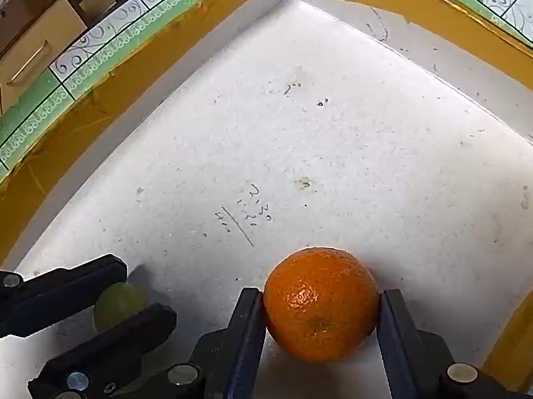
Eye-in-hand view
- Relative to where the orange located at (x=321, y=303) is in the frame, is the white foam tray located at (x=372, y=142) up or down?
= up
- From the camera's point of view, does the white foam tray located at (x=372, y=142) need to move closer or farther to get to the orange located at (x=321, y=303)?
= closer
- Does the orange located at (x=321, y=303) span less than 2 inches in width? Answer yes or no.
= yes
